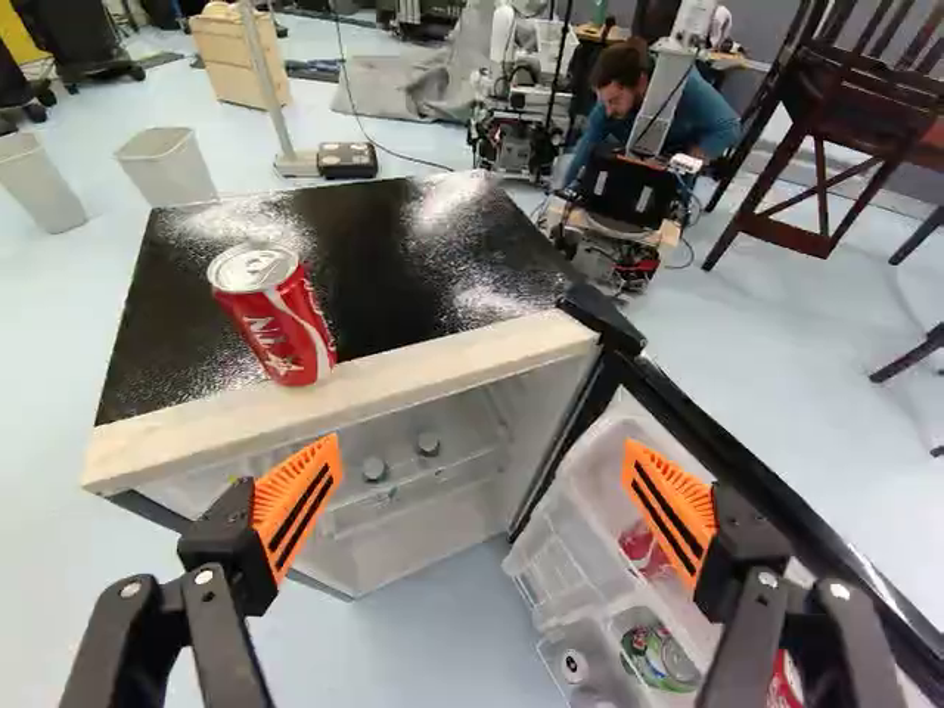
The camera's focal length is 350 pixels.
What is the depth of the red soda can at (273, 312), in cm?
25.8
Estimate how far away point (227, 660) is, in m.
0.081
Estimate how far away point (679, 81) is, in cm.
117.5
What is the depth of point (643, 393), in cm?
34.3
